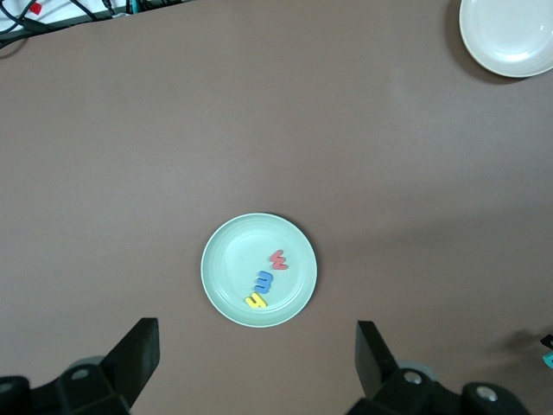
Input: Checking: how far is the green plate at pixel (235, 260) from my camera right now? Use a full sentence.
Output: The green plate at pixel (235, 260) lies at roughly 594 mm from the camera.
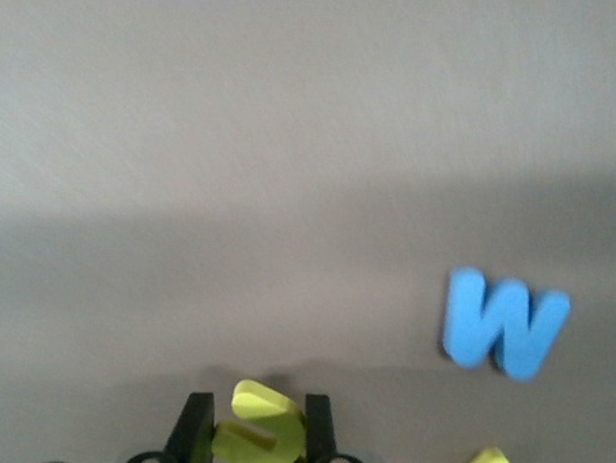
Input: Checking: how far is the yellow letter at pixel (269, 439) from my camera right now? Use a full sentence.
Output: The yellow letter at pixel (269, 439) lies at roughly 151 mm from the camera.
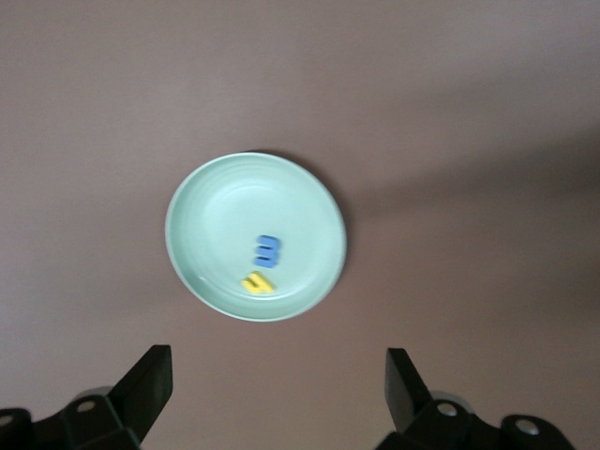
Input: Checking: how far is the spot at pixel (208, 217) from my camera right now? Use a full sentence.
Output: The spot at pixel (208, 217) lies at roughly 417 mm from the camera.
